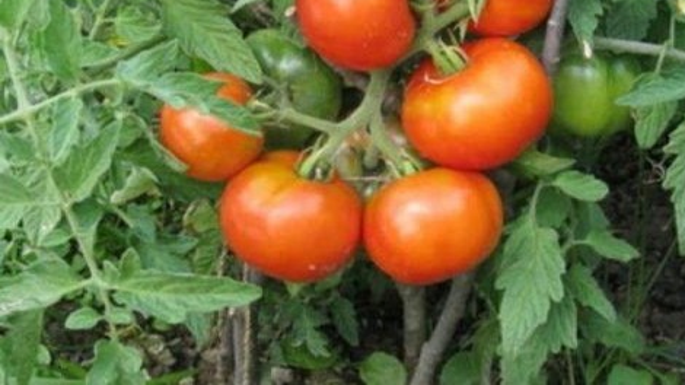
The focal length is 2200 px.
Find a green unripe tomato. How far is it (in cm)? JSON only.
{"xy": [295, 85], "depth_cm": 109.7}
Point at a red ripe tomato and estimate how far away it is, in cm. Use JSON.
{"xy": [478, 107], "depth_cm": 104.6}
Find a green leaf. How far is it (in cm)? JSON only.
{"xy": [181, 293], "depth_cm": 98.4}
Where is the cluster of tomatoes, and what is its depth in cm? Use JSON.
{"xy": [432, 105], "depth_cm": 105.8}
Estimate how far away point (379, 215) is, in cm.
106.8
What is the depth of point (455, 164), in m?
1.068
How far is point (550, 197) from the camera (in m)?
1.130
